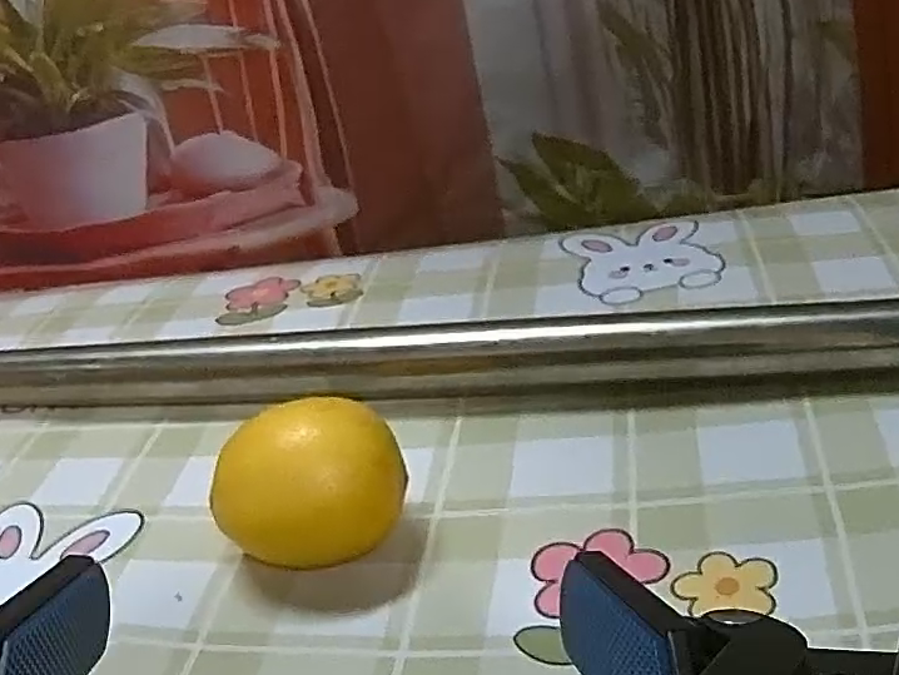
In the frame, the long metal pole seen at (503, 351) relative to the loose lemon seen at (309, 480) is on the right.
the on-screen vertical direction for getting the long metal pole seen at (503, 351) to the loose lemon seen at (309, 480) is down
